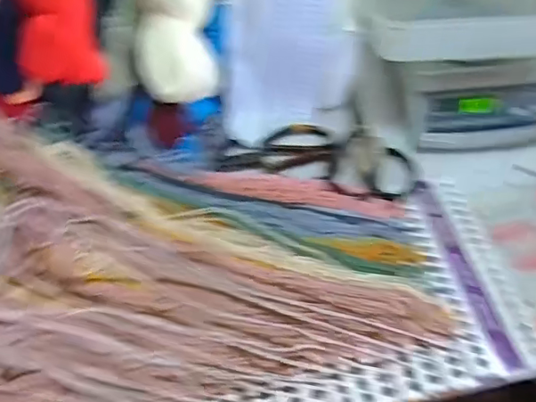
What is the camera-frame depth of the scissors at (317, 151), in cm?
64.9
